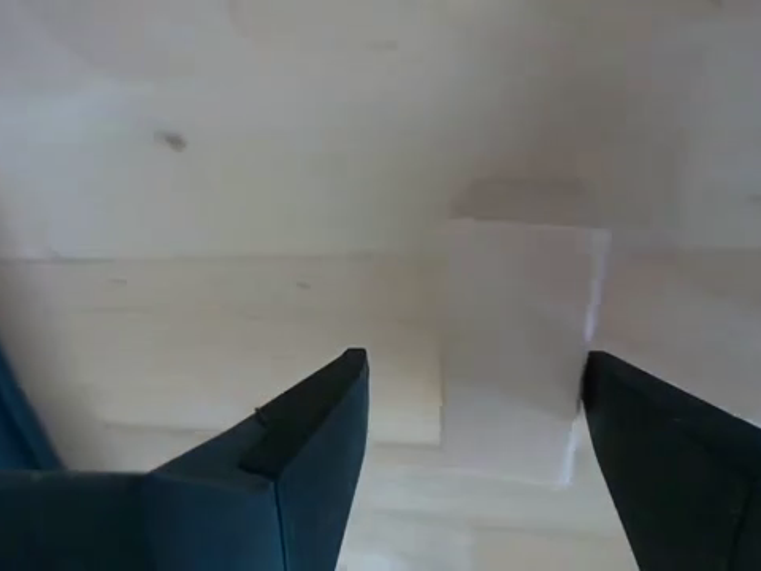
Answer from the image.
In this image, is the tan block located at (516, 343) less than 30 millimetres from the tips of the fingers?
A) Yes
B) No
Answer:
A
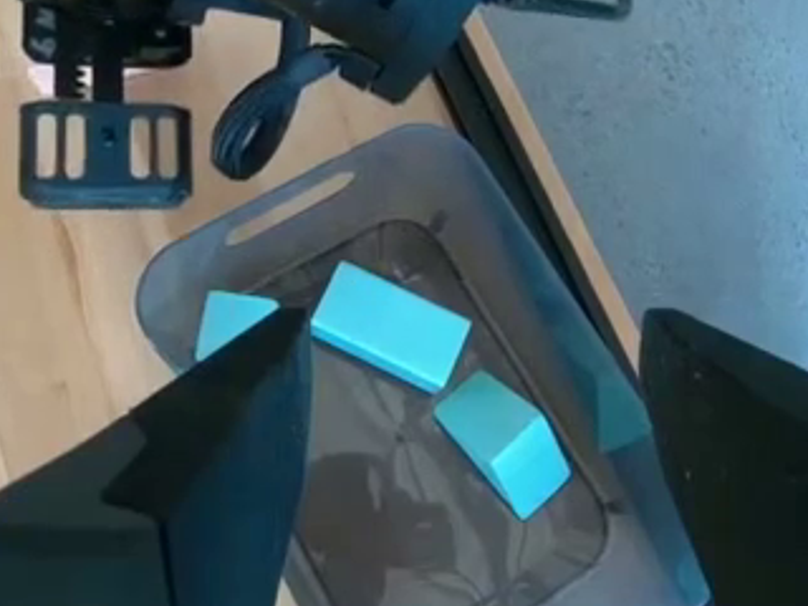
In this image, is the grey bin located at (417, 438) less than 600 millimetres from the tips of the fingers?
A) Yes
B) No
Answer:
A
